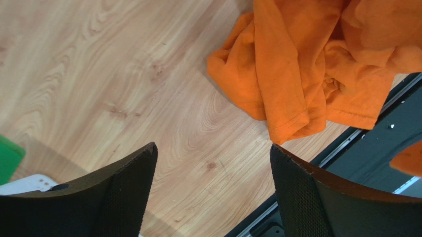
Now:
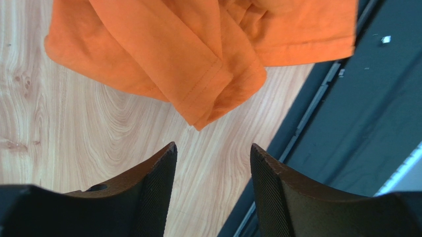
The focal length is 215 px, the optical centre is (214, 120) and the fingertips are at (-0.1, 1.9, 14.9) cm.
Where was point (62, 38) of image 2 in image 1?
[232, 64]
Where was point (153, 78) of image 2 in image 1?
[268, 106]
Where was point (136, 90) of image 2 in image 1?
[243, 105]
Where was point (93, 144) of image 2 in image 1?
[182, 129]
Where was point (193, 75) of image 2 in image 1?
[292, 113]
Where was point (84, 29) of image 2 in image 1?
[241, 62]
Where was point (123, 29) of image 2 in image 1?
[269, 73]
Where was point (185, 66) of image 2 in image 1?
[290, 107]
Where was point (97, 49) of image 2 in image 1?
[244, 76]
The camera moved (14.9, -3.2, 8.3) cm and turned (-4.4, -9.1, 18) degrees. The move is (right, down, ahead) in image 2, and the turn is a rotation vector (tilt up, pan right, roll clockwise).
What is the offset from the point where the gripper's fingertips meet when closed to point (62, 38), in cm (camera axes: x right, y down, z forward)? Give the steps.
Match in image 1: (232, 64)
Lens distortion: small
Without the rotation = (232, 64) rotated by (4.4, 9.1, -18) degrees = (246, 36)
Parallax in x = 246 - 62 = 184 px
Pixels from centre = 246 - 214 = 32 px
Depth = (focal length × move right - pixels from centre × move ahead) / parallax = (215 × 14.9 - 32 × 8.3) / 184 = (3203.5 - 265.6) / 184 = 2937.9 / 184 = 16.0 cm
Right of the camera ≈ -11.5 cm
Down from the camera ≈ -6.2 cm
From the fingertips = (right, down, depth) - fingertips = (-11.5, -6.2, 16.0) - (-0.1, 1.9, 14.9) = (-11.4, -8.1, 1.1) cm
If I closed now, would that point be between the fingertips? no
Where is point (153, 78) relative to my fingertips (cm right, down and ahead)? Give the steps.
Match in image 1: (268, 106)
Lens distortion: small
Without the rotation = (268, 106) rotated by (4.4, 9.1, -18) degrees = (296, 66)
Parallax in x = 296 - 153 = 143 px
Pixels from centre = 296 - 214 = 82 px
Depth = (focal length × move right - pixels from centre × move ahead) / parallax = (215 × 14.9 - 82 × 8.3) / 143 = (3203.5 - 680.6) / 143 = 2522.9 / 143 = 17.6 cm
Right of the camera = (x - centre x) × depth / focal length = (153 - 214) × 17.6 / 215 = -5.0 cm
Down from the camera = (y - centre y) × depth / focal length = (78 - 120) × 17.6 / 215 = -3.4 cm
From the fingertips = (right, down, depth) - fingertips = (-5.0, -3.4, 17.6) - (-0.1, 1.9, 14.9) = (-4.9, -5.3, 2.7) cm
If I closed now, would that point be between the fingertips? no
